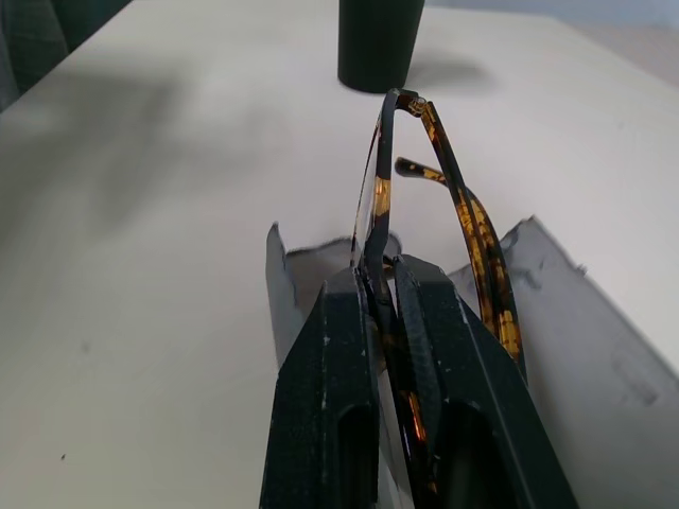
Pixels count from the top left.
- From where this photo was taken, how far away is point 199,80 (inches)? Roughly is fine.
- About 13in.
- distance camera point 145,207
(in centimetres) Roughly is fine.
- It's 22cm away.
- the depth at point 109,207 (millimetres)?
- The depth is 215mm.
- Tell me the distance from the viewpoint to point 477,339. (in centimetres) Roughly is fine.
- 7cm, roughly.
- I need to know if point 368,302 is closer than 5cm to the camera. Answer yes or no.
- no
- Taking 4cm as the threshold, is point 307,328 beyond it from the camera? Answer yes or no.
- yes
